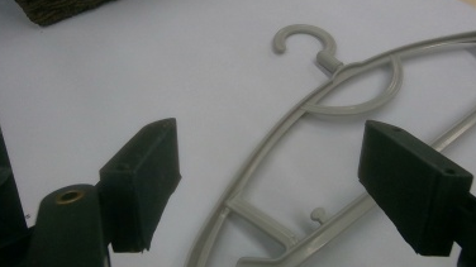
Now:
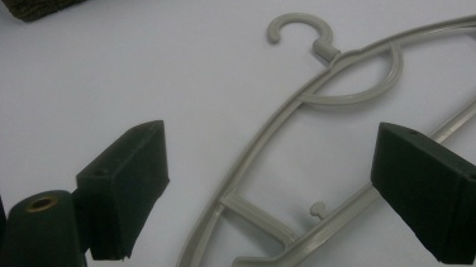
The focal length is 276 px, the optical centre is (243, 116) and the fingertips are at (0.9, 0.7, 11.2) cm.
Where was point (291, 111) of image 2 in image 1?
[294, 120]
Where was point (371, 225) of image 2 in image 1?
[368, 231]
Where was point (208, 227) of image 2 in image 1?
[214, 228]
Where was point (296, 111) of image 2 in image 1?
[299, 120]
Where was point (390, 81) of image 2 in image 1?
[390, 93]
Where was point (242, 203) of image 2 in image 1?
[247, 206]
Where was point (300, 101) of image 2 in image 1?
[304, 111]
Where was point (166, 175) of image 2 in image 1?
[178, 172]
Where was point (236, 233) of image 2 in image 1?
[240, 235]
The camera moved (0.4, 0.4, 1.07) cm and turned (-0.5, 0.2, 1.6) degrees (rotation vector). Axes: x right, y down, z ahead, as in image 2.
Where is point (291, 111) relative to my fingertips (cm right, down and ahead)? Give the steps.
In image 1: (294, 120)
Lens distortion: small
With the camera's turn undone = (294, 120) rotated by (0.5, -0.2, -1.6) degrees = (293, 116)
Parallax in y = 116 - 111 = 5 px, too small to triangulate
Depth by eye ≈ 21.9 cm
Right of the camera = (x - centre x) × depth / focal length = (291 - 243) × 21.9 / 276 = 3.8 cm
Down from the camera = (y - centre y) × depth / focal length = (111 - 116) × 21.9 / 276 = -0.4 cm
From the fingertips = (right, down, depth) - fingertips = (3.8, -0.4, 21.9) - (0.9, 0.7, 11.2) = (2.9, -1.1, 10.7) cm
Between the fingers? no
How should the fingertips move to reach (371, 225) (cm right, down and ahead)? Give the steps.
In image 1: (368, 231)
Lens distortion: small
With the camera's turn undone = (368, 231) rotated by (0.5, -0.2, -1.6) degrees = (370, 225)
Parallax in x = 370 - 371 = -1 px, too small to triangulate
Depth by eye ≈ 17.7 cm
Right of the camera = (x - centre x) × depth / focal length = (371 - 243) × 17.7 / 276 = 8.2 cm
Down from the camera = (y - centre y) × depth / focal length = (225 - 116) × 17.7 / 276 = 7.0 cm
From the fingertips = (right, down, depth) - fingertips = (8.2, 7.0, 17.7) - (0.9, 0.7, 11.2) = (7.3, 6.3, 6.5) cm
Between the fingers? no
